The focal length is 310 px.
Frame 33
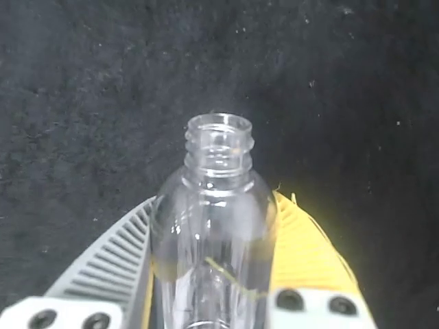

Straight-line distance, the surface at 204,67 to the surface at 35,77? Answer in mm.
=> 65mm
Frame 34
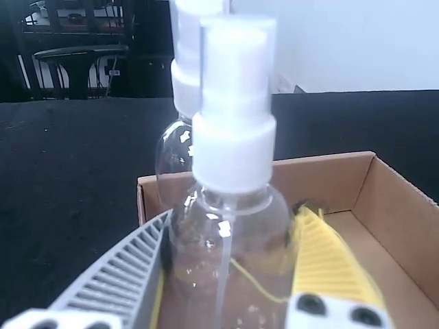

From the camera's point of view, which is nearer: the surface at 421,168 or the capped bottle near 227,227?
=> the capped bottle near 227,227
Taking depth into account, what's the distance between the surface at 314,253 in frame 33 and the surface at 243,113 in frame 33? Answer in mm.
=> 59mm
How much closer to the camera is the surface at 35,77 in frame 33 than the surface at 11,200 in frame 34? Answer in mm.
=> 115mm
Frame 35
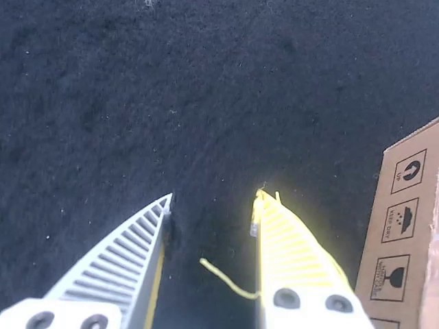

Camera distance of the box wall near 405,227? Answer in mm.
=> 152mm
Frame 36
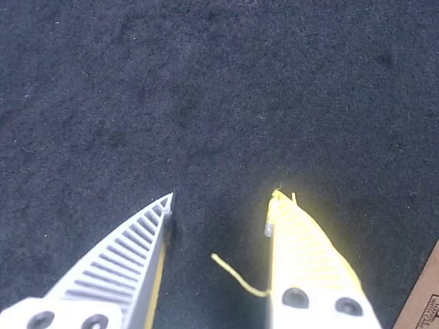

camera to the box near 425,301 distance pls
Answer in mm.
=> 168mm
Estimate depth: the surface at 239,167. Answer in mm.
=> 180mm
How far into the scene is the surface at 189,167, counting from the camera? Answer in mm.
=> 176mm
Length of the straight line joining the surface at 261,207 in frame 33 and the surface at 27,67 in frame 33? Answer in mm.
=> 100mm
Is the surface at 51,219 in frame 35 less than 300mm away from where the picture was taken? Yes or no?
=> yes
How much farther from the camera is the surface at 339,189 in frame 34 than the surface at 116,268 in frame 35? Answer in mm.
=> 122mm
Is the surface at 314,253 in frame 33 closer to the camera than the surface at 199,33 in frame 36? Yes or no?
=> yes
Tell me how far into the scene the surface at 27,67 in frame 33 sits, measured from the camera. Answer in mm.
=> 118mm
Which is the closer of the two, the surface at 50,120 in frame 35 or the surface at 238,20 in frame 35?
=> the surface at 50,120 in frame 35
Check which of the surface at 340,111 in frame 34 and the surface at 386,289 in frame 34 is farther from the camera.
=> the surface at 340,111 in frame 34
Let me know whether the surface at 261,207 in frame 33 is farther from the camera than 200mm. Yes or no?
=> no
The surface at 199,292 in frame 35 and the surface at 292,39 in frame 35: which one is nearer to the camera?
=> the surface at 199,292 in frame 35
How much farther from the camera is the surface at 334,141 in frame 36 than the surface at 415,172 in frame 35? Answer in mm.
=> 28mm
